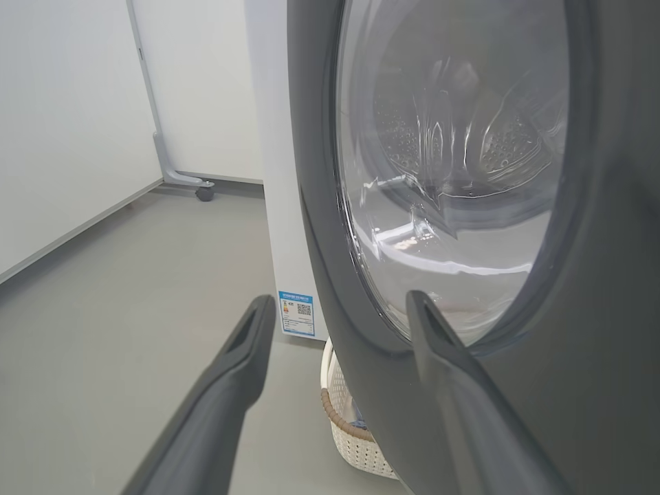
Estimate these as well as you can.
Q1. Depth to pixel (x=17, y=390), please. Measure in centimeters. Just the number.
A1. 58.0

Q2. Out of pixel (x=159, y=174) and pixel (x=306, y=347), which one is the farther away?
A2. pixel (x=159, y=174)

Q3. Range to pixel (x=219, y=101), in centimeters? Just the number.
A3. 109.9

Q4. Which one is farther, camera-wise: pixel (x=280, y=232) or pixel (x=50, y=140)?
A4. pixel (x=50, y=140)

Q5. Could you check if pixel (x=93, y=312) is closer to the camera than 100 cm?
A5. Yes.

